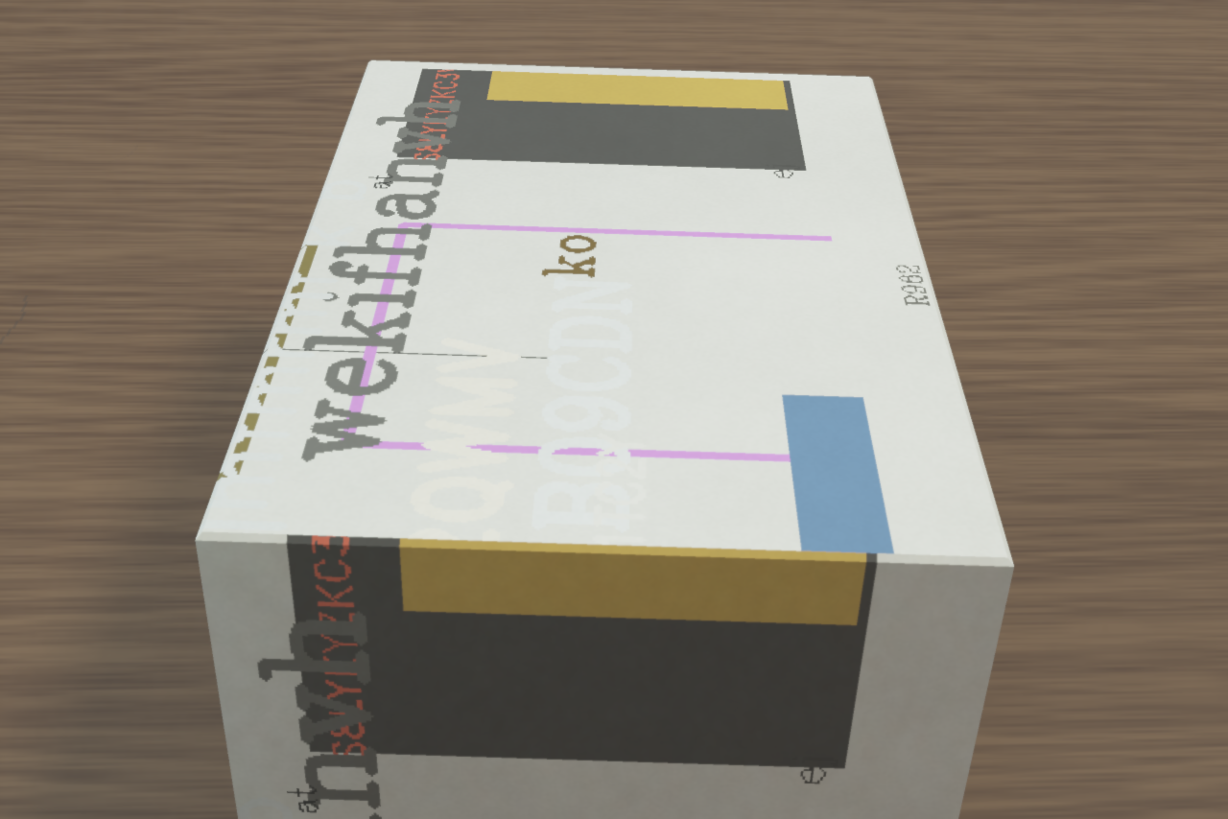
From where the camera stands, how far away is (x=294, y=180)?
17.12 inches

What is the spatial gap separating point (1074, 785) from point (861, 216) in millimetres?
101

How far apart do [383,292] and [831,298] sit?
7.0cm

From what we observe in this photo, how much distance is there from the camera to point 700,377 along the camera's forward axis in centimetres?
23.4

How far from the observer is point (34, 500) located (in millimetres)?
318

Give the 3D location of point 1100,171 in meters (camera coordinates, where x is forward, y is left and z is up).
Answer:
(0.454, -0.137, 0.067)

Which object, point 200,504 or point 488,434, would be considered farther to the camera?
point 200,504

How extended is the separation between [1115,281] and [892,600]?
224mm

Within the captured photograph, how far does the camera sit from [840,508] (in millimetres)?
209

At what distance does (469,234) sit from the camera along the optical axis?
0.267 m

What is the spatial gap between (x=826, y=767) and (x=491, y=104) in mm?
150

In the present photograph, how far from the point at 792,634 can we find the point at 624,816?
0.136ft

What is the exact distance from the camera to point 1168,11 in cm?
55.9

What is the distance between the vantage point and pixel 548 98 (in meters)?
0.314

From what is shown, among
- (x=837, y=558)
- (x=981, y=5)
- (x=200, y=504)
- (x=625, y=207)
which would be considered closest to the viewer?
(x=837, y=558)

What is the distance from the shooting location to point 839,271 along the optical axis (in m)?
0.261

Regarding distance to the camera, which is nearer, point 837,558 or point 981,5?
point 837,558

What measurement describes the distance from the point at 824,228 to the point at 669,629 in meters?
0.092

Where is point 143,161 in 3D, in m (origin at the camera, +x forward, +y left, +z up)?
(0.442, 0.129, 0.068)

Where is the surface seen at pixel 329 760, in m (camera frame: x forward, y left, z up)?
(0.224, 0.040, -0.049)

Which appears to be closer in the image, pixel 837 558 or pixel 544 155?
pixel 837 558

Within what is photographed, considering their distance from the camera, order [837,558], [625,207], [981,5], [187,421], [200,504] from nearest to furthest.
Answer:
[837,558], [625,207], [200,504], [187,421], [981,5]

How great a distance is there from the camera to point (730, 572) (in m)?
0.203
